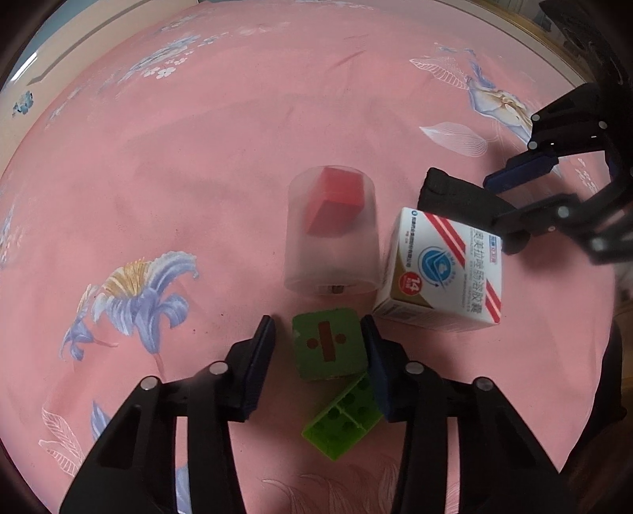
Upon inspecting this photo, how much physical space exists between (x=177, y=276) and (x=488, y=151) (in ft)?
0.871

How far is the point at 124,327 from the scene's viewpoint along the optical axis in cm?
10.7

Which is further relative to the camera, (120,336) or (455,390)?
(120,336)

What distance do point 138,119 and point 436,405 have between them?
0.361 m

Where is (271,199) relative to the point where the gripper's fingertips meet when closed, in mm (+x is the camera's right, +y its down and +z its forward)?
(-29, -74, 15)

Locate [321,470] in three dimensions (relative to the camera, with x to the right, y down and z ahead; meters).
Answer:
(0.001, 0.109, 0.092)

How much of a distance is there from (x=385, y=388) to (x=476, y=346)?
83 millimetres

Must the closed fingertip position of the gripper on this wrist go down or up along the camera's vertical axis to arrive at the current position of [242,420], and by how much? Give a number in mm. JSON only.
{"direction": "down", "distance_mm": 18}

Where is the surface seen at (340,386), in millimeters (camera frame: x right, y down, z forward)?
(10, 62, 110)

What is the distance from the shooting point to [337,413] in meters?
0.095

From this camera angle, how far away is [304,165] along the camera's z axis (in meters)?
0.156

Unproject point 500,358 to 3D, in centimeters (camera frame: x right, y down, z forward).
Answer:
(11.3, 5.9, 11.0)

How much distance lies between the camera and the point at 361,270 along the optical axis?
4.11 inches

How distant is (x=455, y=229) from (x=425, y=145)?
0.357 feet

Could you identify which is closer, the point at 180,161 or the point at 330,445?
the point at 330,445

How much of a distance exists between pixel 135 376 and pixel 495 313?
0.624 feet

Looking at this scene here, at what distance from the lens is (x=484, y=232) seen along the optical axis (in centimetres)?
9.6

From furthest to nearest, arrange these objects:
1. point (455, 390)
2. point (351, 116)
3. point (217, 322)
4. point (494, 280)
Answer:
point (351, 116), point (217, 322), point (494, 280), point (455, 390)

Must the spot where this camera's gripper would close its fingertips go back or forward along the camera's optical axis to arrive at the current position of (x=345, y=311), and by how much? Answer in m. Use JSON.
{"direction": "back", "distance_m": 0.027}

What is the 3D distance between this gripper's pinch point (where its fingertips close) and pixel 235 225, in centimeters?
7.6

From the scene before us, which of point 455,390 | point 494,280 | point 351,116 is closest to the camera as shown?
point 455,390

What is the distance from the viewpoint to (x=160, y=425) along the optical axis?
50mm

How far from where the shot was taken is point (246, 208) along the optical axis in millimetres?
143

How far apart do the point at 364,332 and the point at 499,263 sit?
0.238 ft

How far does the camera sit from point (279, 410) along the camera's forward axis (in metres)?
0.105

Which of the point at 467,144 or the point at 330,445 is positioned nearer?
the point at 330,445

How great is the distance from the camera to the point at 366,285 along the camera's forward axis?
112 millimetres
